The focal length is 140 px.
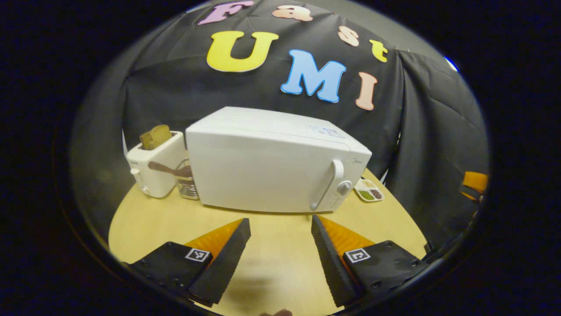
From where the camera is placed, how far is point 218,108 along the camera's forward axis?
0.60 metres

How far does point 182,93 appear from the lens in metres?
0.48

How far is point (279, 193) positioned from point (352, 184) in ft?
0.69

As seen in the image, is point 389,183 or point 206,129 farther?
point 389,183

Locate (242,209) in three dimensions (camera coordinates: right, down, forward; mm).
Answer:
(-116, 164, 386)

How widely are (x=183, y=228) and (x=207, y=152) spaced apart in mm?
261

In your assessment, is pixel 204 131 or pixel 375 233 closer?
pixel 204 131

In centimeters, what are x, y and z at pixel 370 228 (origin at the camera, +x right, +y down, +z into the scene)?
(33.3, 28.4, 38.5)

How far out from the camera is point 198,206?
1.200 feet

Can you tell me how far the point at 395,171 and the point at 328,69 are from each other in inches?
37.92

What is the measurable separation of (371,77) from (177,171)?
121.2cm

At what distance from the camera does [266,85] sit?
61.5 centimetres

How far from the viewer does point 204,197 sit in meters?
0.35

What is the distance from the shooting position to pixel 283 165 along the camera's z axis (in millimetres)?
307

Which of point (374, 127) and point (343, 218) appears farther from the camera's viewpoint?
point (374, 127)

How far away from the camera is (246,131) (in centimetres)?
26.9

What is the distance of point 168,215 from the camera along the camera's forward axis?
0.29m

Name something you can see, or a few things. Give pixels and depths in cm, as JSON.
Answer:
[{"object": "wooden table", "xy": [280, 263], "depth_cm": 25.8}, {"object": "microwave oven", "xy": [271, 160], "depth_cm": 29.9}, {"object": "round knob", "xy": [344, 188], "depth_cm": 35.2}]
